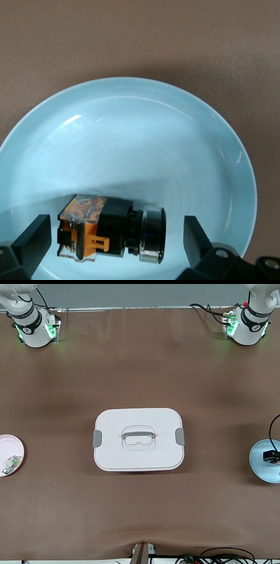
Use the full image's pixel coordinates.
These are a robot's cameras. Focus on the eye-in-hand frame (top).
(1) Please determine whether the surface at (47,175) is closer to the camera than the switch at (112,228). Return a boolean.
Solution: False
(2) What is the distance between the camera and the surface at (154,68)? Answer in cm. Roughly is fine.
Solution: Roughly 16 cm
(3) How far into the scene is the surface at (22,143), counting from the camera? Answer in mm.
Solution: Roughly 144 mm
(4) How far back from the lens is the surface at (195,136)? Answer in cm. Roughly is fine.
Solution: Roughly 16 cm
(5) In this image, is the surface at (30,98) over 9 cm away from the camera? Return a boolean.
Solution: True
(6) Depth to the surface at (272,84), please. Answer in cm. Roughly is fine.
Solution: Roughly 16 cm
